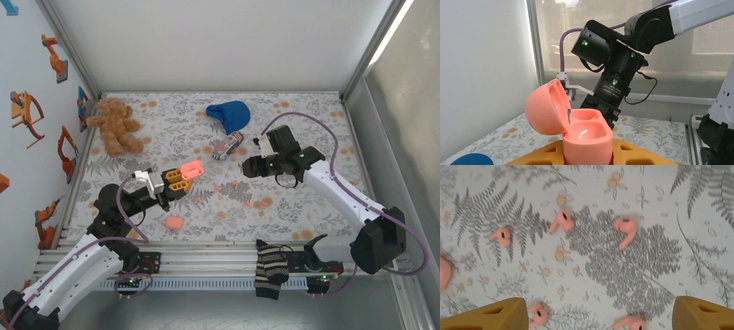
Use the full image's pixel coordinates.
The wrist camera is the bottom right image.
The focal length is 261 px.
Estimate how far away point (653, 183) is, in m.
0.249
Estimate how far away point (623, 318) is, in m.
0.251
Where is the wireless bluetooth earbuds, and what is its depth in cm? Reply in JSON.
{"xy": [626, 231], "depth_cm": 24.6}
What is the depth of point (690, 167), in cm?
23.7
